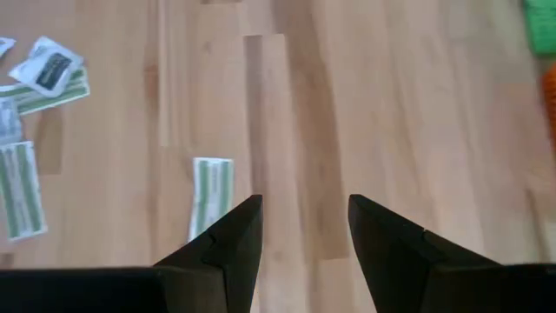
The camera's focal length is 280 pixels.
Projected onto the approach axis, the distance from the fingertips to the narrow pale-green strip at 26,174 comes to 146 millimeters.
The side offset from the fingertips to the narrow pale-green strip at 26,174 works out to 256 millimeters to the left.
